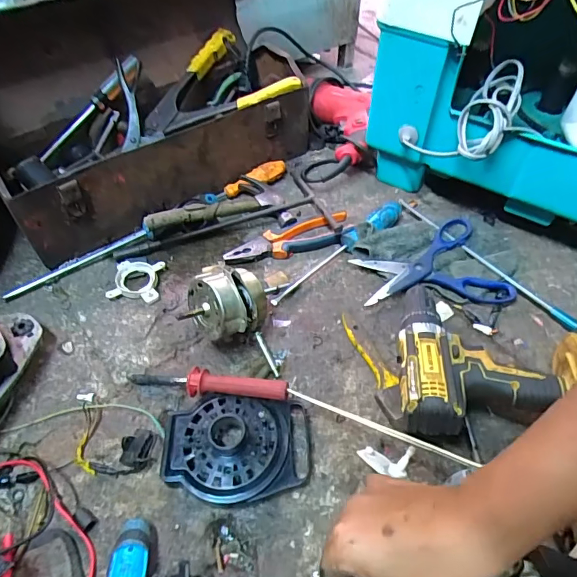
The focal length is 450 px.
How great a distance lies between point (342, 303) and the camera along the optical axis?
1.893ft

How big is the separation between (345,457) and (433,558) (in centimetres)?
21.0

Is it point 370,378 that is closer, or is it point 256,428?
point 256,428

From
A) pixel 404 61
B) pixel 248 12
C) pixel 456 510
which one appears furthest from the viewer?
pixel 248 12

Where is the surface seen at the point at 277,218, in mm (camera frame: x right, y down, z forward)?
(-15, -101, 645)

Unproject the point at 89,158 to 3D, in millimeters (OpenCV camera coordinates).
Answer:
(-286, -187, 645)

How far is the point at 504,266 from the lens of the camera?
0.609 metres

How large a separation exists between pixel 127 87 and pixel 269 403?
470mm

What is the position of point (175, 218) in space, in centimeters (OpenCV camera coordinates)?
(-14.7, -9.1, 58.5)

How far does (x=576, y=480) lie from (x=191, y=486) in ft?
1.024

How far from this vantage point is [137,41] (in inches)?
26.11

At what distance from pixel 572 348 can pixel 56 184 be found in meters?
0.591

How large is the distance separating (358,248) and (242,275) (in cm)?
18.2

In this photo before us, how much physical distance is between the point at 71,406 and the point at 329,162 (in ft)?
1.741

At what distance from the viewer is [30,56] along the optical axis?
1.947 feet

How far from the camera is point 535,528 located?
23.5 cm

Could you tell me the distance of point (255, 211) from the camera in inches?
25.37

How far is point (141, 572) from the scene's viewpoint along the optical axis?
0.369 metres

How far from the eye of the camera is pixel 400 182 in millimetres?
705

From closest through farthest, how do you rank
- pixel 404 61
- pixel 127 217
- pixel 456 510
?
pixel 456 510, pixel 404 61, pixel 127 217

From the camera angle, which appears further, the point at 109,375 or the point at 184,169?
the point at 184,169

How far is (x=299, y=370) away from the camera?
0.519 metres
